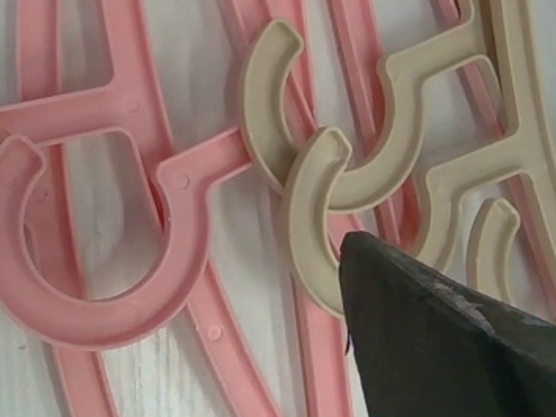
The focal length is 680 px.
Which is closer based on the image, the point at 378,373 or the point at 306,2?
the point at 378,373

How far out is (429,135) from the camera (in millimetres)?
294

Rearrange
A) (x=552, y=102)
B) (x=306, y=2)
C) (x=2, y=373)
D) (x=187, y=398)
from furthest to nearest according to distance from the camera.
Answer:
1. (x=552, y=102)
2. (x=306, y=2)
3. (x=187, y=398)
4. (x=2, y=373)

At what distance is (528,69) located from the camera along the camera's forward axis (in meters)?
0.295

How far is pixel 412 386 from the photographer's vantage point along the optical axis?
0.381ft

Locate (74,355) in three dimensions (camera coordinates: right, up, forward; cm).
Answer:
(-7.0, -5.0, 22.7)

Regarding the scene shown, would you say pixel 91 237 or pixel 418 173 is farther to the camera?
pixel 418 173

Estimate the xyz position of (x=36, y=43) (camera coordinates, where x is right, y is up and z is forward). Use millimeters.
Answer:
(-83, 57, 221)

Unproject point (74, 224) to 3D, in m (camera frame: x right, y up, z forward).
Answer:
(-0.071, -0.006, 0.229)

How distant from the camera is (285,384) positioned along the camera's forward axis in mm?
271

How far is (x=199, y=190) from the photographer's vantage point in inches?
9.06

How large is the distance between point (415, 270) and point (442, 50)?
0.591 ft

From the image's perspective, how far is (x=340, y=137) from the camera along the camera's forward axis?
9.56 inches

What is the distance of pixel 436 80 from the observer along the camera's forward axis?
0.290 m

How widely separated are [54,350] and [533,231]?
201 millimetres

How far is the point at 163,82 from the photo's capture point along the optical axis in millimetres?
246

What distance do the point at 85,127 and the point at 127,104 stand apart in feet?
0.056

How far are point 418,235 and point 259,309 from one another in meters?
0.068

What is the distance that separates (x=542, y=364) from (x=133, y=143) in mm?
167

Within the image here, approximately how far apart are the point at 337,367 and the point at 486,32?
0.489 ft

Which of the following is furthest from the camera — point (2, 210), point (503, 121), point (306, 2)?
point (503, 121)

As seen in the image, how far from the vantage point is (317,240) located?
0.243 m

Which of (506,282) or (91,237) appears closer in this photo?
(91,237)
